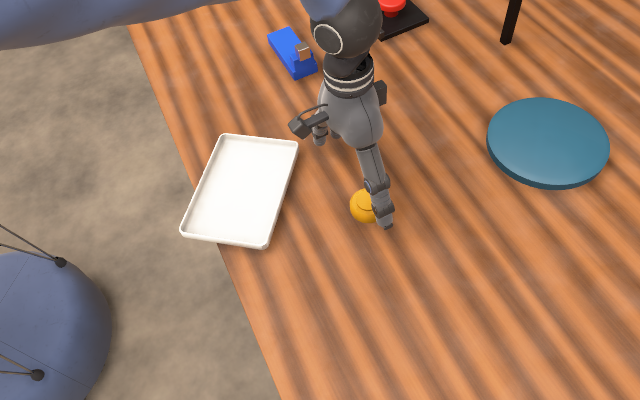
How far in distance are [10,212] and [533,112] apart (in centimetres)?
181.3

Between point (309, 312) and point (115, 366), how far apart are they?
1039 mm

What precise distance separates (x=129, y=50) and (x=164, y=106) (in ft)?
5.195

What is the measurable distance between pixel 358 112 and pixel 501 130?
1.025 ft

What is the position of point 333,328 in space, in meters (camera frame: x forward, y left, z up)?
(0.646, -0.018, -0.169)

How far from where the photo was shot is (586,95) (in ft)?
2.720

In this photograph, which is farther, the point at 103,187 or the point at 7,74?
the point at 7,74

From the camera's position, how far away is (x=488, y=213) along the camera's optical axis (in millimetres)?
720

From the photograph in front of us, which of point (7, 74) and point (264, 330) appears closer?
point (264, 330)

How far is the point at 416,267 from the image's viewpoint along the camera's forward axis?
2.241 ft

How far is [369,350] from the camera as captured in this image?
625 mm

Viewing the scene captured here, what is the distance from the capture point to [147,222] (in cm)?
172.7

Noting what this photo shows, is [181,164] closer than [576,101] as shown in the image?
No

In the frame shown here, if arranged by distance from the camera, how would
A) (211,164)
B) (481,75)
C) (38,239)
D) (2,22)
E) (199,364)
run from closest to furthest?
(2,22)
(211,164)
(481,75)
(199,364)
(38,239)

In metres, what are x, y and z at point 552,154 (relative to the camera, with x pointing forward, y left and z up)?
(0.743, -0.352, 0.069)

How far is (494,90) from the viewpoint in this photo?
0.856m

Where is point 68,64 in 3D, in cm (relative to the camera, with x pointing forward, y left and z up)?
(227.1, 116.3, 62.7)

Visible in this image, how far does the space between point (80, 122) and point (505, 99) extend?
1790mm

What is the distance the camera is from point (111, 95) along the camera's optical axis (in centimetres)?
212.1

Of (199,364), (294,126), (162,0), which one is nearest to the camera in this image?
(162,0)

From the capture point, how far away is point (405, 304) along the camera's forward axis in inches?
25.77

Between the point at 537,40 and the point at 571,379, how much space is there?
24.38 inches

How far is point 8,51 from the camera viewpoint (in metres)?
2.373
